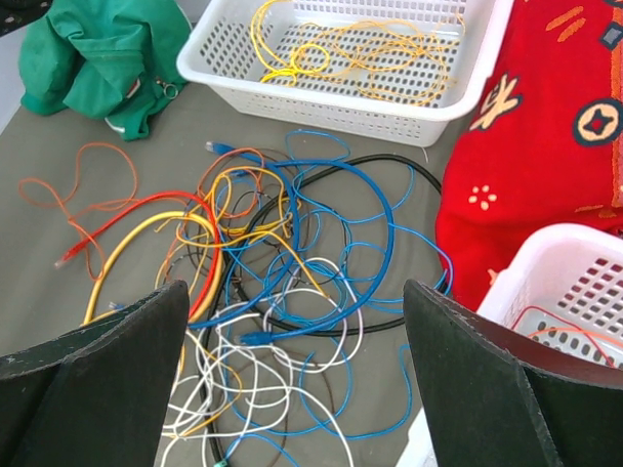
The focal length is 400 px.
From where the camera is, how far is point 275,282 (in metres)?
0.415

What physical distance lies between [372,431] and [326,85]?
426mm

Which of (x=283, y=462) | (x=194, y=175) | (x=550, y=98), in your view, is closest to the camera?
(x=550, y=98)

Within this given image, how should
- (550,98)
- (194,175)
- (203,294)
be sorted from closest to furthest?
(550,98), (203,294), (194,175)

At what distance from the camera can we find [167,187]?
1.740 feet

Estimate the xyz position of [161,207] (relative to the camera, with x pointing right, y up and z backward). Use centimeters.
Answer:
(-19.5, 3.4, -51.9)

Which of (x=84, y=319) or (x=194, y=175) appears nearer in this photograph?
(x=84, y=319)

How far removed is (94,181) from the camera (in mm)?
561

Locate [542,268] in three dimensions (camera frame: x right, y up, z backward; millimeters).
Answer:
(184, -28, -319)

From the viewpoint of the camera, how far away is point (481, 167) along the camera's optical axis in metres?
0.378

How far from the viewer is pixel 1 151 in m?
0.629

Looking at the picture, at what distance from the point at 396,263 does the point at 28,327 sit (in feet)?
1.474

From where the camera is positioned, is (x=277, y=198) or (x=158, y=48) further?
(x=158, y=48)

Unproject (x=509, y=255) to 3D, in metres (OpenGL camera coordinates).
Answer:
(0.187, -0.021, -0.380)

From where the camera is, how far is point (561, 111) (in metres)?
0.336

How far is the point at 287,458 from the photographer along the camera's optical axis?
0.370 m

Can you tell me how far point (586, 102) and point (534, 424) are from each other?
1.140 ft

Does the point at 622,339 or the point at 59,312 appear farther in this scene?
the point at 59,312

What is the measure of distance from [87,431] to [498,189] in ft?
1.217

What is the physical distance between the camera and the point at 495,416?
0.080 meters

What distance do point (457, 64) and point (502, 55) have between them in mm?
112

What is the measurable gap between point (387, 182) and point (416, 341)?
355mm

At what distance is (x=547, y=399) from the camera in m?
0.063
